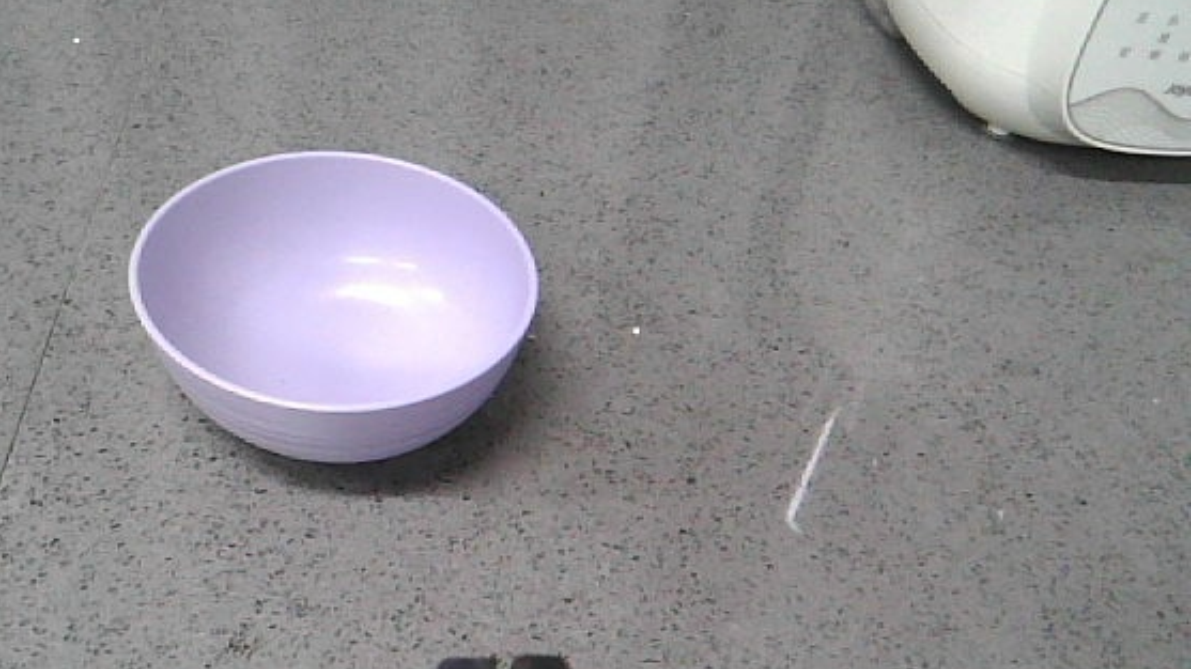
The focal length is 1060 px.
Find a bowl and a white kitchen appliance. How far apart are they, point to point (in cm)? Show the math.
Bowl: at (332, 300), depth ≈ 40.8 cm
White kitchen appliance: at (1070, 67), depth ≈ 50.8 cm
Offset in the image plane ≈ 35.6 cm
Depth offset = 50.8 − 40.8 = 10.0 cm
Total distance = √(offset in the image plane² + depth offset²) = √(35.6² + 10.0²) = 37.0 cm
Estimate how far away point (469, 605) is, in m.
0.343
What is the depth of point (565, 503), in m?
0.376
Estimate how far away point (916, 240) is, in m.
0.508
